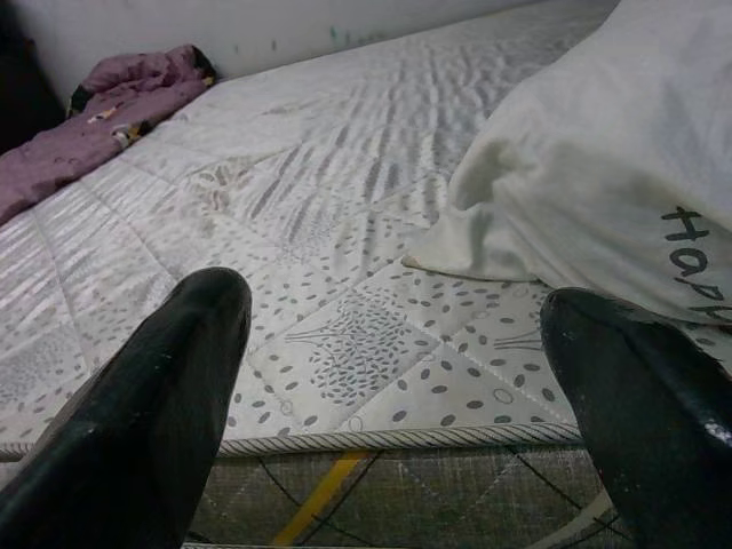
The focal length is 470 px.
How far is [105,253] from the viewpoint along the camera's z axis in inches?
22.76

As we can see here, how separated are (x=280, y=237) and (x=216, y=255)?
71mm

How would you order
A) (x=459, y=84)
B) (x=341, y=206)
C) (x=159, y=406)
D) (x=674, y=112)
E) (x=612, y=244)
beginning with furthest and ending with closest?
1. (x=459, y=84)
2. (x=341, y=206)
3. (x=612, y=244)
4. (x=674, y=112)
5. (x=159, y=406)

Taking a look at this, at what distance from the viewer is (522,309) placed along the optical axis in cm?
31.2

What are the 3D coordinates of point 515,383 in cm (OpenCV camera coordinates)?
(8.4, 6.2, 26.5)

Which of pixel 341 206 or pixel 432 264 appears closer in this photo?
pixel 432 264

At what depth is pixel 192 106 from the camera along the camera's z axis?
1.257 metres

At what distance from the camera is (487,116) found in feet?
2.105

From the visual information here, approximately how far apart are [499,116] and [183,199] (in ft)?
1.632

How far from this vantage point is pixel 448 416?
0.847ft

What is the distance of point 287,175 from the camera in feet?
2.080

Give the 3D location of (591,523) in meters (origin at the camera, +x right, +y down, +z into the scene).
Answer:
(0.112, 0.125, 0.233)

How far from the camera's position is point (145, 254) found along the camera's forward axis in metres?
0.543

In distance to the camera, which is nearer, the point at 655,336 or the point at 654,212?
the point at 655,336

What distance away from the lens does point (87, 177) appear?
3.031ft

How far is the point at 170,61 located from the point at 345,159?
1.065 metres

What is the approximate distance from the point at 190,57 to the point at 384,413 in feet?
4.689

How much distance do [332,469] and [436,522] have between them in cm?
6.3

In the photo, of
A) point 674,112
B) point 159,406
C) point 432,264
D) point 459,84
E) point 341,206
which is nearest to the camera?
point 159,406

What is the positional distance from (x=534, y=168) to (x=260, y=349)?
0.744 feet

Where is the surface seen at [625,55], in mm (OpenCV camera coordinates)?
(145, -125, 262)

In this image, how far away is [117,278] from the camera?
51.0 cm

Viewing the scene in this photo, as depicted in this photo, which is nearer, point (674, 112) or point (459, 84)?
point (674, 112)
